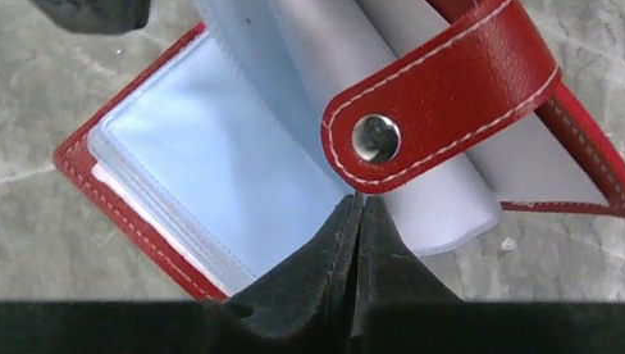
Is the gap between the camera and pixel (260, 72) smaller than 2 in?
no
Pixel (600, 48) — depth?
7.0 in from the camera.
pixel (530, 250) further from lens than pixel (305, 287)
yes
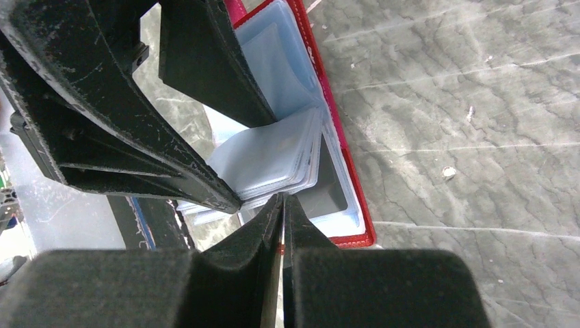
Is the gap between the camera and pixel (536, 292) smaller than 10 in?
yes
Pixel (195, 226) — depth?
10.6 in from the camera.
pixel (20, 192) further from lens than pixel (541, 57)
yes
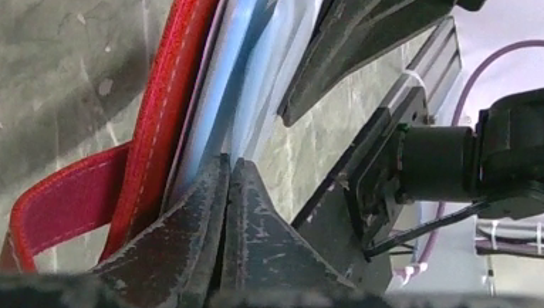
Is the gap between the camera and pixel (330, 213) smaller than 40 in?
yes
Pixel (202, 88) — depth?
4.9 in from the camera.
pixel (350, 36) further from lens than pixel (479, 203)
no
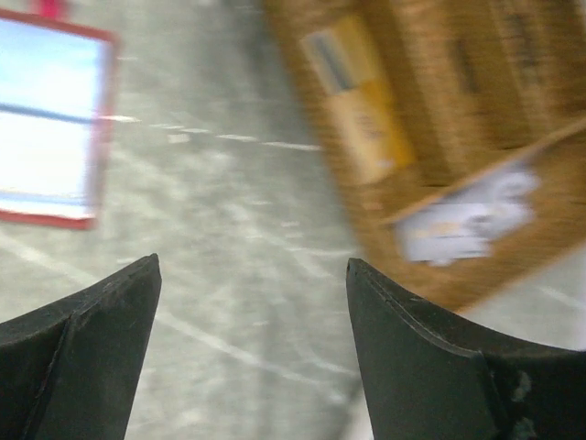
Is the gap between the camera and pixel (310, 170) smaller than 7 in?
no
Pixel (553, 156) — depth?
16.4 in from the camera.
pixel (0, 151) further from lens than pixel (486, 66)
no
